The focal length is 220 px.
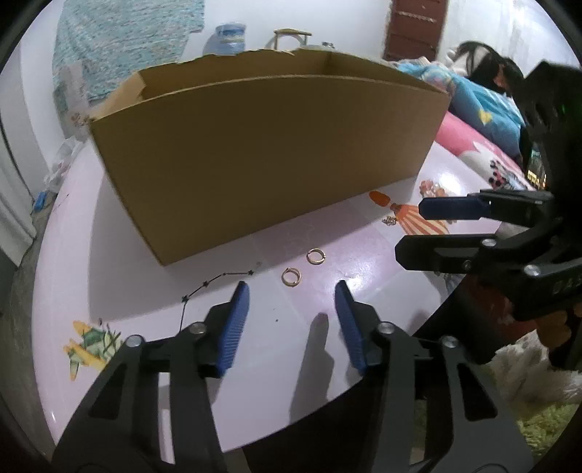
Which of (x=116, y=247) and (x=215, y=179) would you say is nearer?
(x=215, y=179)

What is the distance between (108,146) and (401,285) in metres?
0.195

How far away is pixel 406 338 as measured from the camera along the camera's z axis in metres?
0.068

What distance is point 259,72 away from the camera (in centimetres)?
25.4

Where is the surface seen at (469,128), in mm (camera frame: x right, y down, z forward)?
(456, -265, 394)

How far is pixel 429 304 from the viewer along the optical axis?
0.139 meters

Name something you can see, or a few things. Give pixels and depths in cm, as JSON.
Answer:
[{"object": "pale pink table", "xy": [109, 255], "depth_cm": 13.9}, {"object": "cardboard box", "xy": [255, 153], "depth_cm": 11.3}]

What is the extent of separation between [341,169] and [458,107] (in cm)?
64.3

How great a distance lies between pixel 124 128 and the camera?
67mm

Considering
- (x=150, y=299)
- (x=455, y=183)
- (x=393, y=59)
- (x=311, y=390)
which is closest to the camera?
(x=311, y=390)

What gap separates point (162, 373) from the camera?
3.73 inches

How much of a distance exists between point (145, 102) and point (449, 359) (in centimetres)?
14.9

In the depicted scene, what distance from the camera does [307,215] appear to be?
0.605 ft

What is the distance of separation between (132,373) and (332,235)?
15.6 centimetres

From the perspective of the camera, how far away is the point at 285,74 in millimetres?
274

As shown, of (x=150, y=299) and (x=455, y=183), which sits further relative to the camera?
(x=455, y=183)

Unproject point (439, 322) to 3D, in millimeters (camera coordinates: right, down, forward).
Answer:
(109, 67, 129)

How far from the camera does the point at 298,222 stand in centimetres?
17.8
